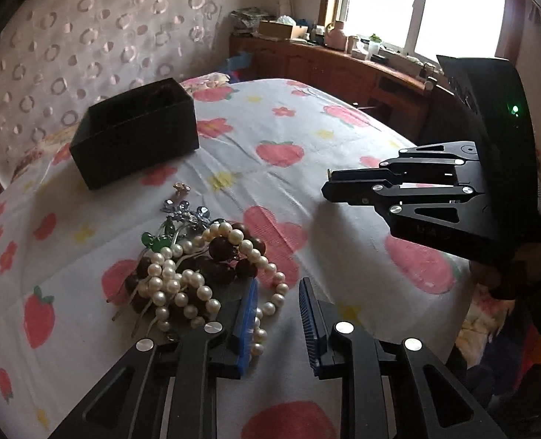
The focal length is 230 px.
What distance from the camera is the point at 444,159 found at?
0.436 feet

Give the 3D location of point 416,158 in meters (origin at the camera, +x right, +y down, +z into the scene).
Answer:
(0.113, -0.049, 0.148)

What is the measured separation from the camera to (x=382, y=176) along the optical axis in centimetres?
15.6

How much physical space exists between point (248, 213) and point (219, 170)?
0.196 ft

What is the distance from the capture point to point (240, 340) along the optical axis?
7.0 centimetres

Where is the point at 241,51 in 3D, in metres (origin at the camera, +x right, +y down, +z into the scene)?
(-0.275, -1.529, 1.638)

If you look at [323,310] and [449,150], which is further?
[449,150]

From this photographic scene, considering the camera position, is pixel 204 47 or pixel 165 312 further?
pixel 204 47

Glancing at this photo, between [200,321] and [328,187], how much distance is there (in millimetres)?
130

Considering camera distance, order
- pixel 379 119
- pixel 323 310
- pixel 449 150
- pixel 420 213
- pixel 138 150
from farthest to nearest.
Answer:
pixel 379 119 > pixel 138 150 > pixel 449 150 > pixel 420 213 > pixel 323 310

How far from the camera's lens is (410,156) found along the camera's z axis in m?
0.16

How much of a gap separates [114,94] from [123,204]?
1.97 m

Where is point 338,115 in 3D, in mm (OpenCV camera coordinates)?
(102, -159, 310)

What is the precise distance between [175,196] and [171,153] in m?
0.06

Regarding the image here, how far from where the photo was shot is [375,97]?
1063mm

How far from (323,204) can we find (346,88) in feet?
4.38

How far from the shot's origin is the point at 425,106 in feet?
1.77

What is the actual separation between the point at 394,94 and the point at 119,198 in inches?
51.46

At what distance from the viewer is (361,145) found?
255mm

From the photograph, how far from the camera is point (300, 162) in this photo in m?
0.22

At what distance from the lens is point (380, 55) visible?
1108 mm

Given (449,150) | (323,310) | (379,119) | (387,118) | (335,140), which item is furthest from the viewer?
(387,118)

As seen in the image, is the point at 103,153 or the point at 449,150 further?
the point at 103,153
